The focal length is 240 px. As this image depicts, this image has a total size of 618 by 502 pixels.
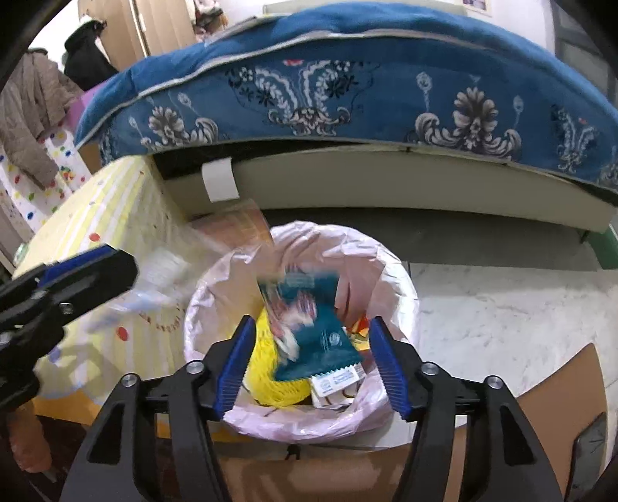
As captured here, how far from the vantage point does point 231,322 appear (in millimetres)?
326

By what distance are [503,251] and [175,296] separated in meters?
0.832

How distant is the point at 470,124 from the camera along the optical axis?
0.291 metres

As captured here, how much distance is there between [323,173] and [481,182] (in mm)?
359

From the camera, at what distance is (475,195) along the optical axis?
443mm

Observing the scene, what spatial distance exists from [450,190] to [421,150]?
13.6 centimetres

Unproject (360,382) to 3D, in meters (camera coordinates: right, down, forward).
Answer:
(0.067, 0.167, 0.296)

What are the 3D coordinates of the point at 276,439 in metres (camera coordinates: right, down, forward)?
(-0.032, 0.155, 0.166)

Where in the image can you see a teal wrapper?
[321,332]

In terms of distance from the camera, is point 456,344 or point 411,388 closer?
point 411,388

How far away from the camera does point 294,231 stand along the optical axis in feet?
1.058

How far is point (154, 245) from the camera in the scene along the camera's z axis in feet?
1.068

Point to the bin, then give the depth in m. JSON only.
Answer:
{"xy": [402, 278], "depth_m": 0.252}

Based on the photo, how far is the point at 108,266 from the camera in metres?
0.073

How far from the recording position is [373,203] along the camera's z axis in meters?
0.528

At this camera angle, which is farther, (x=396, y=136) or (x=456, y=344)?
(x=456, y=344)

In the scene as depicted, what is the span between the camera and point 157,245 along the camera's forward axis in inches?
13.16

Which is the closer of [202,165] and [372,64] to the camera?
[372,64]

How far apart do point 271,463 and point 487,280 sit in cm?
63.6
